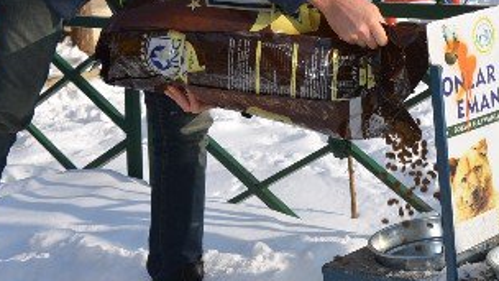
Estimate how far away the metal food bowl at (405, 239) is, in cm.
298.4
